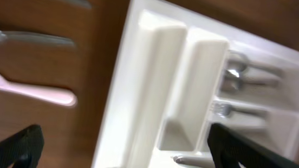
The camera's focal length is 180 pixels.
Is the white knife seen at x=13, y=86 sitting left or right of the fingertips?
Left, that's it.
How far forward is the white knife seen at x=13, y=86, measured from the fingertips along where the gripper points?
Roughly 13.6 cm ahead of the tips.
